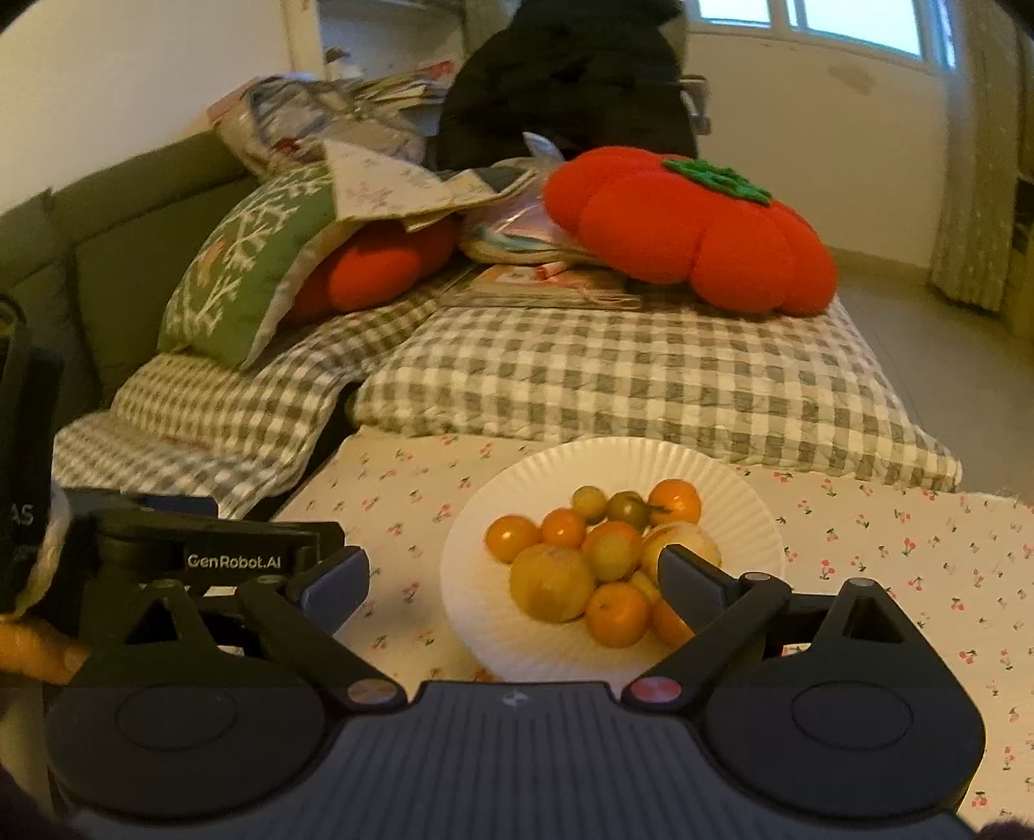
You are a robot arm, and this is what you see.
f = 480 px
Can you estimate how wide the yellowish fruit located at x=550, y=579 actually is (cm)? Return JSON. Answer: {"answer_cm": 4.9}
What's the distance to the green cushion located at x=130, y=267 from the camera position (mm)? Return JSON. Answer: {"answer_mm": 623}
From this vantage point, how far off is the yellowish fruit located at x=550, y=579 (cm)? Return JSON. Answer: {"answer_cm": 25.8}
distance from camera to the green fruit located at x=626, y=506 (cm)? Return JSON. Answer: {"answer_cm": 30.9}
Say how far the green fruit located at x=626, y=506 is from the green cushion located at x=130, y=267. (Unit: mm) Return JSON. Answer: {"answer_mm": 904}
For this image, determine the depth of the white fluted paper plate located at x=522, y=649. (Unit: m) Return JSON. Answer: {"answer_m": 0.251}
